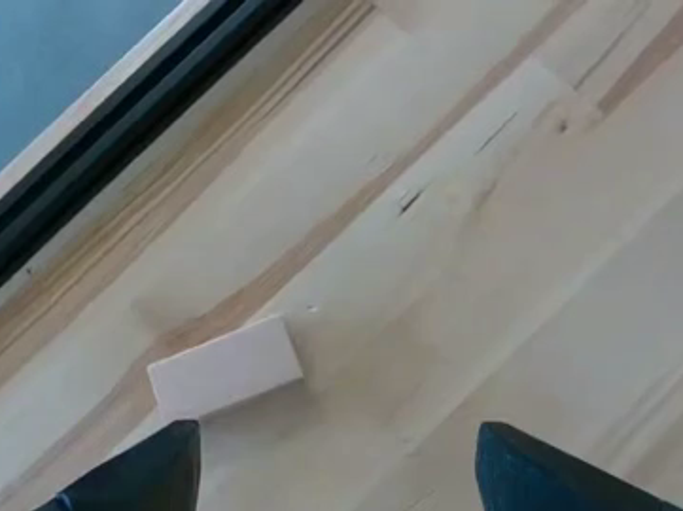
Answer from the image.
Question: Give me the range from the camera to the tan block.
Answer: The camera is 10.0 inches from the tan block.

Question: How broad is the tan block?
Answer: 1.1 inches, roughly.

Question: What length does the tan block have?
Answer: It's about 2.4 inches long.

